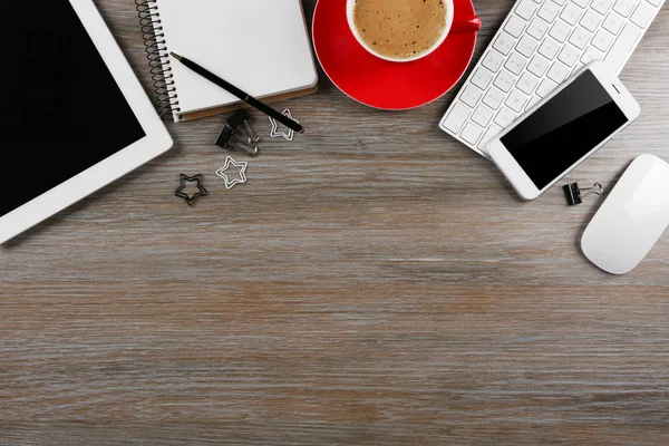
Prompt: Work out how far the phone screen @ (564, 129) is from the black binder clip @ (238, 136). Answer in cm. Digits only.
Response: 30.2

Prompt: Is the gap between the camera and point (316, 379) smaller than 100 centimetres?
Response: yes

Prompt: Depth reading at the black binder clip @ (238, 136)? Answer in cm. Digits only.
Response: 67.0

Prompt: distance camera the phone screen @ (564, 129)
Answer in cm. Digits only.
Response: 64.8

Prompt: Tell me the distance from the camera to point (480, 235). Answer in cm. Digits only.
Response: 67.0

Prompt: Estimate how far point (666, 40) lies from point (348, 203) in the physical scene. Answer in cm. Digits only.
Response: 32.9

